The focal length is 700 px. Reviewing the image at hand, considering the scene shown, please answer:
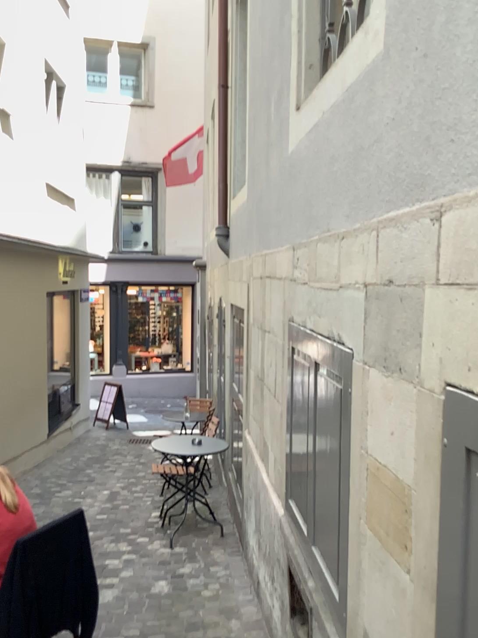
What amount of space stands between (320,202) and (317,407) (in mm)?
711

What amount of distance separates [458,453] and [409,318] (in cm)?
37

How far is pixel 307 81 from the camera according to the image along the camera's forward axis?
2.88 metres

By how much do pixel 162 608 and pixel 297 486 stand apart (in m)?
1.60

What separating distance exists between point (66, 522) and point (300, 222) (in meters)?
1.47

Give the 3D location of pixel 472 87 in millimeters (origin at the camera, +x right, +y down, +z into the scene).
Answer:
(394, -391, 1204)

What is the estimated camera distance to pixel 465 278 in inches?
46.9

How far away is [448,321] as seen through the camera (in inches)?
49.6

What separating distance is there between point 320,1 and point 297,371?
58.4 inches

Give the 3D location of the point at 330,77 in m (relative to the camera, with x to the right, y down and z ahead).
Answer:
(0.30, -0.79, 2.34)

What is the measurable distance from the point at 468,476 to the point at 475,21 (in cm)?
76

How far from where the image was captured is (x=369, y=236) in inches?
70.9

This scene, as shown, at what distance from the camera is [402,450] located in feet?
4.95

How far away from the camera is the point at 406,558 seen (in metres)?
1.46

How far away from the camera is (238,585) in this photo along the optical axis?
13.7 ft

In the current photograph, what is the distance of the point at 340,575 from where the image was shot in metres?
2.02

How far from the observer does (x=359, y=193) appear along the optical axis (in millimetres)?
1915

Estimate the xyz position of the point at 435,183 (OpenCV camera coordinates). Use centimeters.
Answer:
(38, -26, 136)
